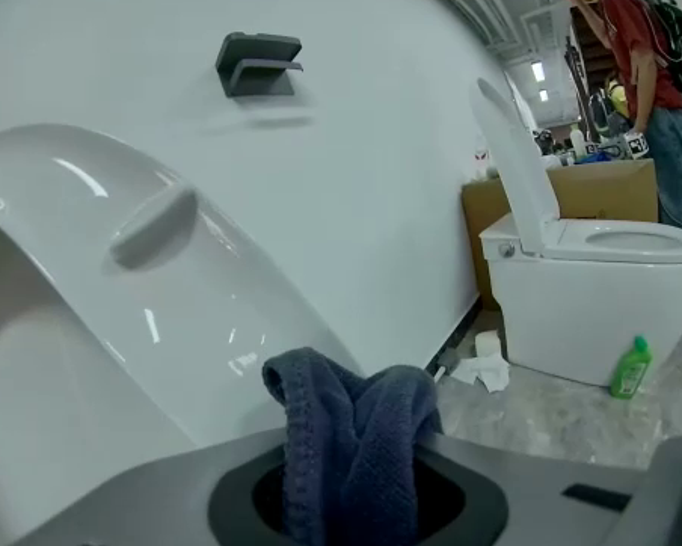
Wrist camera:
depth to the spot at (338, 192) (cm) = 55.5
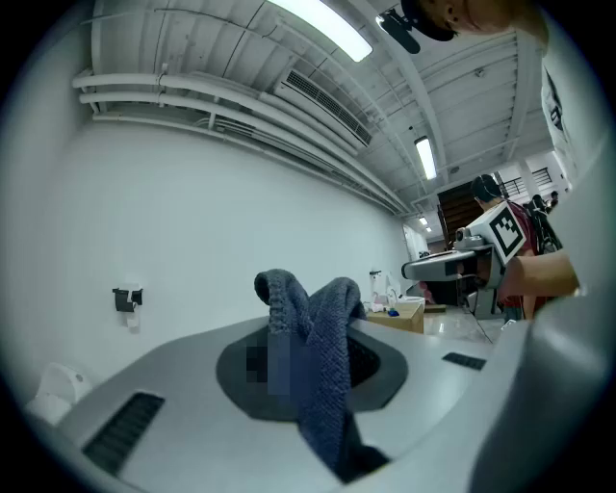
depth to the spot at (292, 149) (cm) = 153.3
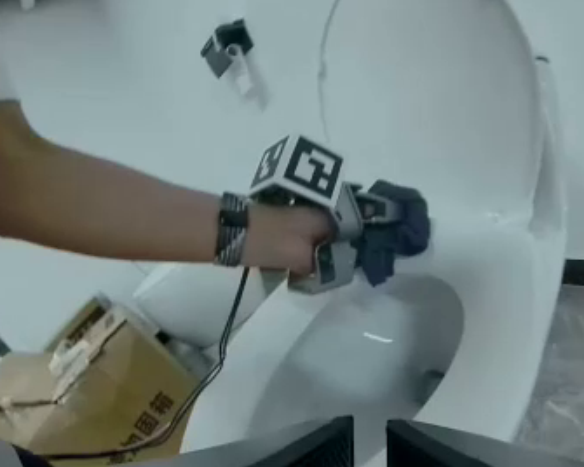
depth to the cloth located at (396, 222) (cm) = 32.7
